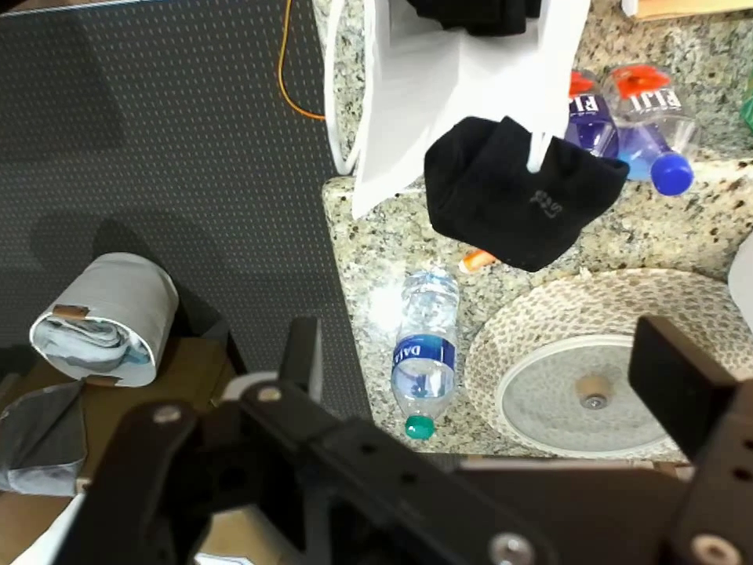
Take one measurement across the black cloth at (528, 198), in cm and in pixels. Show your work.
Real span: about 9.7 cm
Endpoints: (425, 158), (588, 222)
Apparent span = sqrt((588 - 425)^2 + (222 - 158)^2) = 175 px
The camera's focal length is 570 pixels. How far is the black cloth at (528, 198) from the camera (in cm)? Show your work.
Distance = focal length * real span / apparent span = 570 * 9.7 / 175 = 31.6 cm
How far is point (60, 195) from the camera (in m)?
1.916
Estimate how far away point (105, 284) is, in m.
1.934
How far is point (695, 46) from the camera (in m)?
0.574
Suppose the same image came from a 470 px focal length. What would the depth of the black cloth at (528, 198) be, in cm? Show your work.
Distance = focal length * real span / apparent span = 470 * 9.7 / 175 = 26.1 cm
